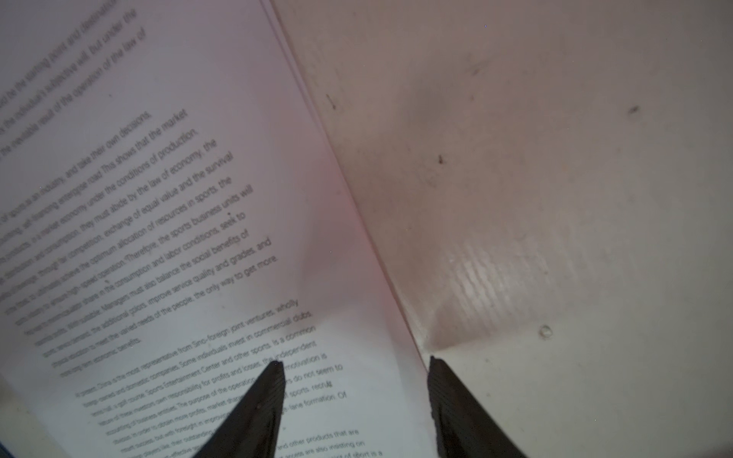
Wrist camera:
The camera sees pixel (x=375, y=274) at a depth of 0.10 m.
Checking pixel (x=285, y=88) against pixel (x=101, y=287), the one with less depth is pixel (x=285, y=88).
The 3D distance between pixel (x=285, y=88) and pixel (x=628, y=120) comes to 0.10 m.
